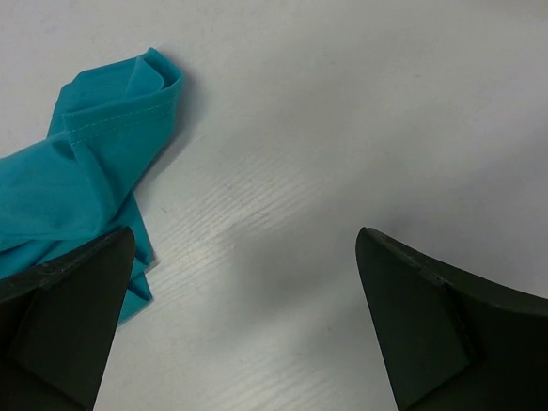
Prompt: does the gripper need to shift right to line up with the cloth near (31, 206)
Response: no

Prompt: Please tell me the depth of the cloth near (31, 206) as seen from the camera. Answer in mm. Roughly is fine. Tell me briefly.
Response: The cloth near (31, 206) appears at a camera distance of 225 mm.

